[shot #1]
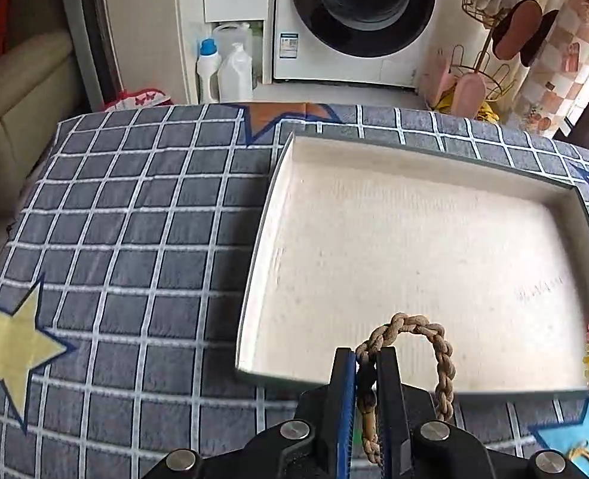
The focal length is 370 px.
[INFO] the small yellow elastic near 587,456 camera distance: 17 cm
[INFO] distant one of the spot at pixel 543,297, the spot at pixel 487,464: the spot at pixel 543,297
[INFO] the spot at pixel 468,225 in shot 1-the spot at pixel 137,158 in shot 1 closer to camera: the spot at pixel 468,225 in shot 1
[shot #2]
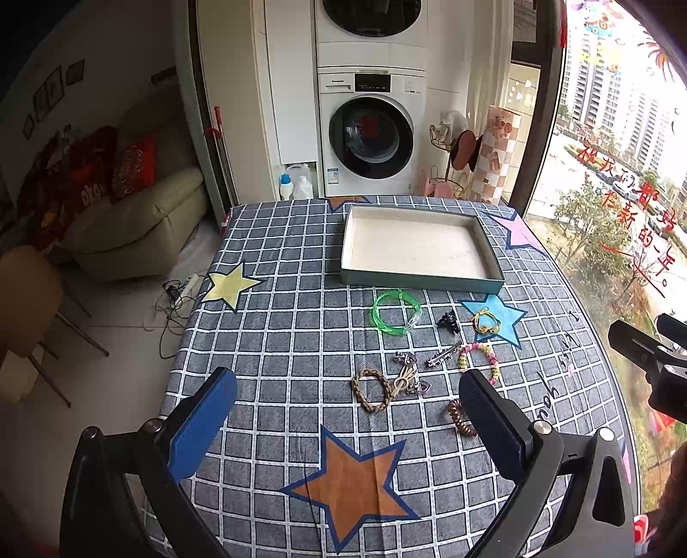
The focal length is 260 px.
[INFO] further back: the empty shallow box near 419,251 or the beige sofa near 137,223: the beige sofa
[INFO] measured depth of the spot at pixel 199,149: 105 cm
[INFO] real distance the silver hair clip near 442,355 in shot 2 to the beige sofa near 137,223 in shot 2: 124 cm
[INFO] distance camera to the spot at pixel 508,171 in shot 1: 30 cm
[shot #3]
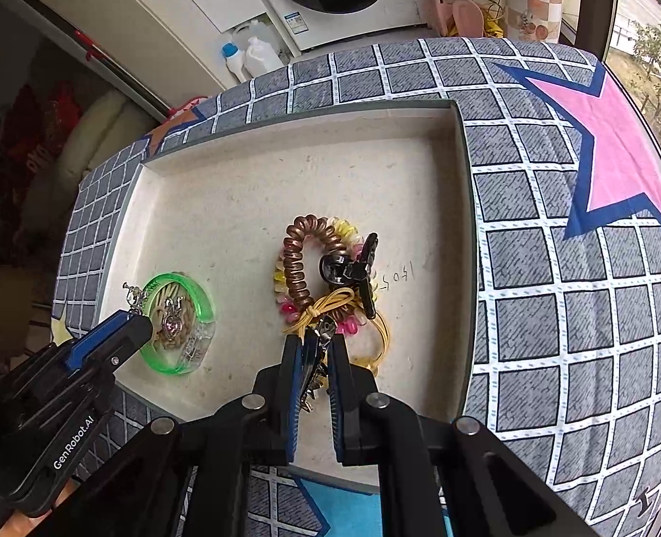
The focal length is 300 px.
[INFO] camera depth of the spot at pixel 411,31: 92 cm
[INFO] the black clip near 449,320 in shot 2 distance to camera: 39 cm
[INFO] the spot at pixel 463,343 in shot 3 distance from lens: 12 cm
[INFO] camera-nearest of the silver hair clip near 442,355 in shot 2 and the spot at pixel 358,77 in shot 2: the silver hair clip near 442,355 in shot 2
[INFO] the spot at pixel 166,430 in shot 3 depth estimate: 6 cm
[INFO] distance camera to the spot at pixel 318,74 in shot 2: 104 cm
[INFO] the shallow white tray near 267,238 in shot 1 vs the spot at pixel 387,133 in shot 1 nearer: the shallow white tray near 267,238 in shot 1
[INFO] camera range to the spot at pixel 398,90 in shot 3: 20 cm
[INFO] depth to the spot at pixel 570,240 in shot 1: 29 cm
